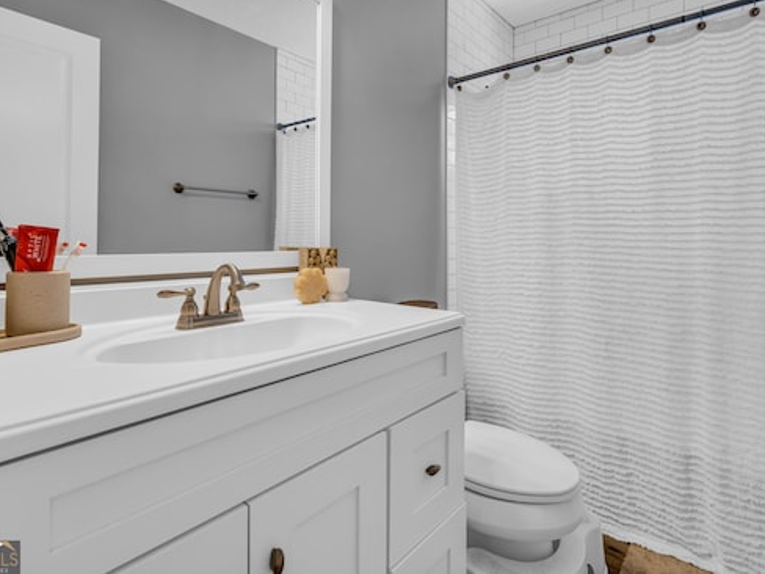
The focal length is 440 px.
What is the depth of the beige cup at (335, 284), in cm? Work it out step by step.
Edges: (337, 266), (337, 301)
Physical size ≈ 11.1 cm
Apparent size = 301 - 266 = 35 px
Depth = focal length × physical size / apparent size = 440 × 11.1 / 35 = 139.5 cm
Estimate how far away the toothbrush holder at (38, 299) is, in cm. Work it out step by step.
Edges: (5, 303), (70, 303)
Physical size ≈ 12.4 cm
Apparent size = 70 - 5 = 65 px
Depth = focal length × physical size / apparent size = 440 × 12.4 / 65 = 83.9 cm
